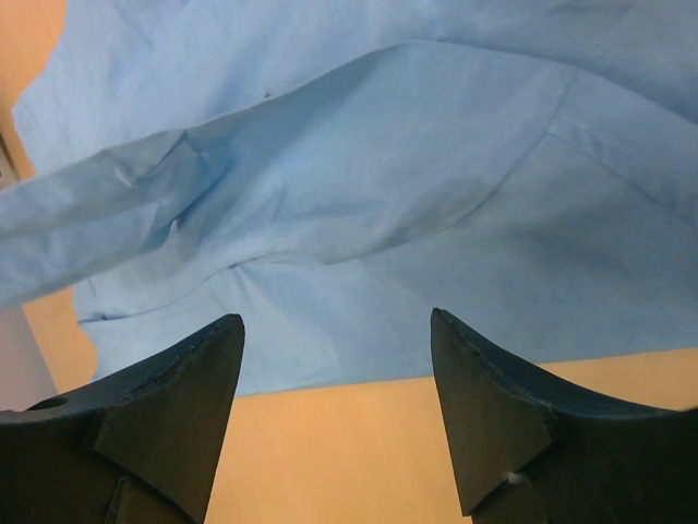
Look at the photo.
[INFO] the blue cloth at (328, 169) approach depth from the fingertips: 0.094 metres.
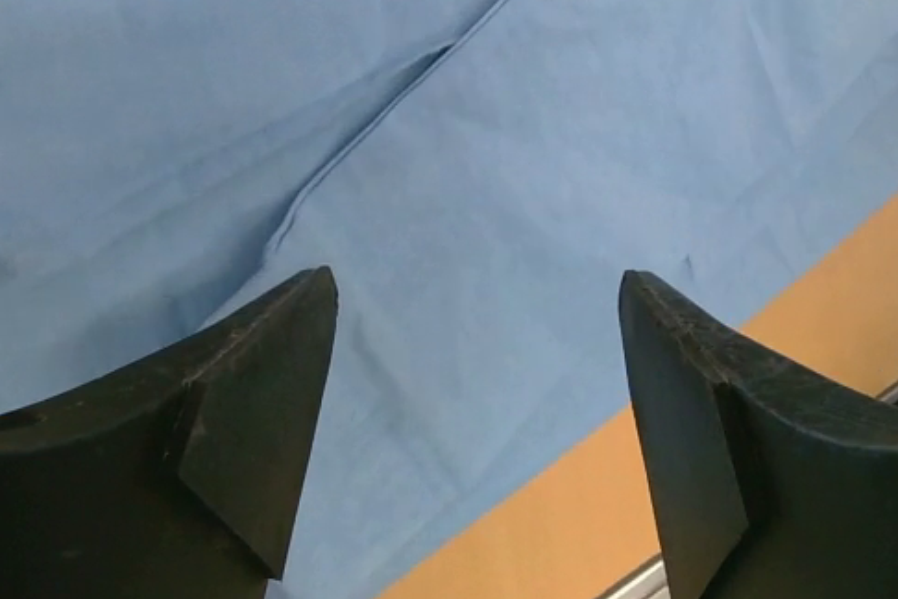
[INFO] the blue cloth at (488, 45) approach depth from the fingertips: 0.115 metres.
